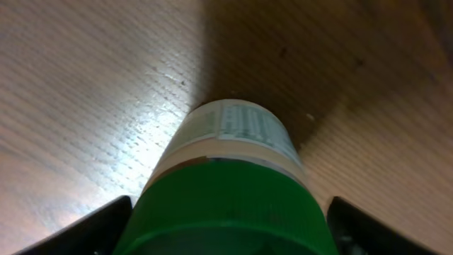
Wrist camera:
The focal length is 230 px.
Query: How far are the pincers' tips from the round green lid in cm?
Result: It's 4.0 centimeters.
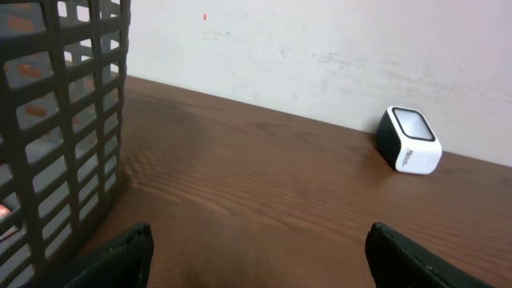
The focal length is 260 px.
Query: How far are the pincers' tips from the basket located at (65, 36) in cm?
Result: It's 14.9 centimeters.
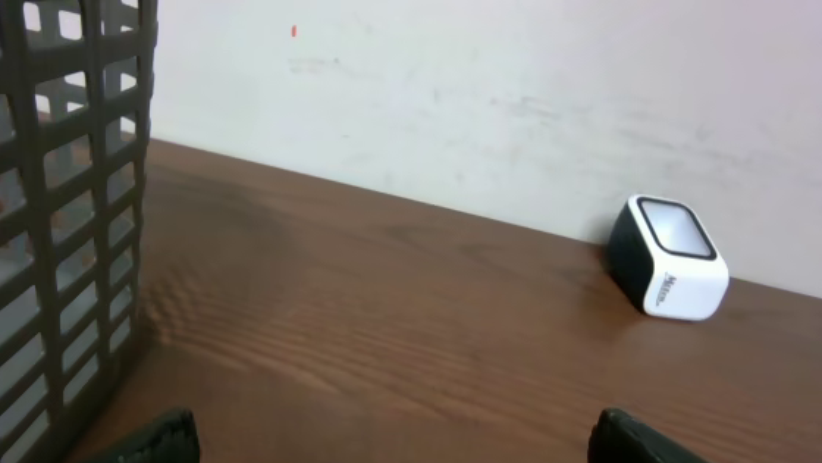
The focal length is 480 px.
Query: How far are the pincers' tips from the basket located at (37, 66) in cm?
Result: It's 14.9 centimeters.
